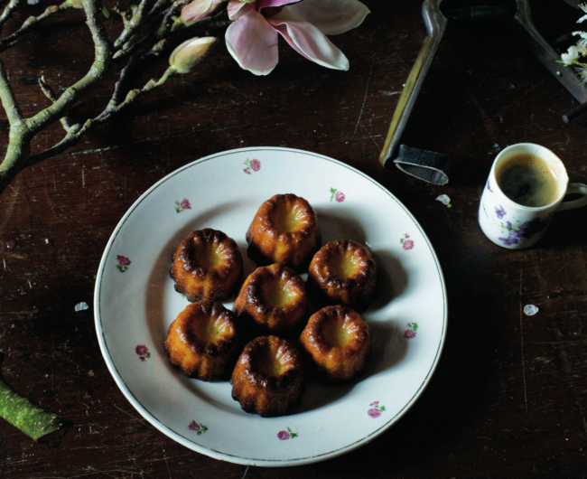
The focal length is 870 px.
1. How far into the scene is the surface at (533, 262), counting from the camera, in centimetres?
68.9
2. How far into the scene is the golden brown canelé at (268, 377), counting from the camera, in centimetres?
60.3
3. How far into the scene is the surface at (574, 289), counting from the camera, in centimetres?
67.9
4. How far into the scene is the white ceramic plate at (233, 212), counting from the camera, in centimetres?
69.8
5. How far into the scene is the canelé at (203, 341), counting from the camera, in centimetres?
62.5
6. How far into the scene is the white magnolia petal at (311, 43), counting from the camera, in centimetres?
65.6
